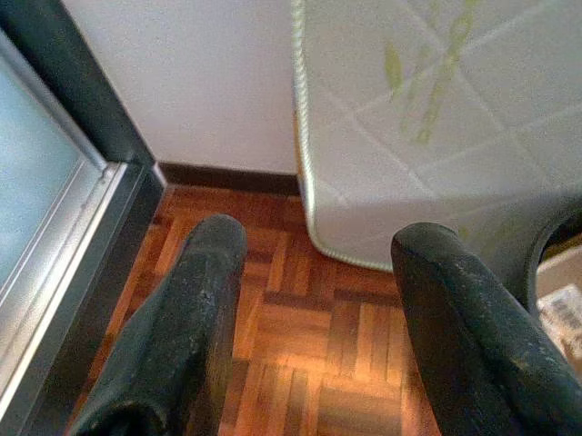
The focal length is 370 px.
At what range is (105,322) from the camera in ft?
2.293

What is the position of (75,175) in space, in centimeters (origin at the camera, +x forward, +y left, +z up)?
(70.6, 42.2, 8.2)

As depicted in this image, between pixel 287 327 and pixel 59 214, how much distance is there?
47.1 cm

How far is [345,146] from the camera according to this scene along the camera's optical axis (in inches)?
16.50

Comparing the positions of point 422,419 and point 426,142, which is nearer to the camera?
point 426,142

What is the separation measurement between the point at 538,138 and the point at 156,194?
0.726 meters

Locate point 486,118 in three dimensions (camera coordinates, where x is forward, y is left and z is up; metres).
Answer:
(0.345, -0.182, 0.094)

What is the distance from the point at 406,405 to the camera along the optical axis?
0.602m

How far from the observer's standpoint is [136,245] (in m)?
0.780

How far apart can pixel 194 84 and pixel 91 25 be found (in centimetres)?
15.6

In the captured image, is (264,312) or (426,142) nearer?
(426,142)

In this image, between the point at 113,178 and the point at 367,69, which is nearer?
the point at 367,69

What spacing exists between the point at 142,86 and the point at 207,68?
0.471ft

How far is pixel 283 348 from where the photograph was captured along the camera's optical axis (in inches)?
26.01

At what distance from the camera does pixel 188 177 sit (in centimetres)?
83.5

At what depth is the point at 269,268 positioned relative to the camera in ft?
2.419

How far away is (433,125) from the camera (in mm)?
366

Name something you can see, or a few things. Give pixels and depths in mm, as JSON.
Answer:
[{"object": "floor", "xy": [300, 345], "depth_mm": 661}]
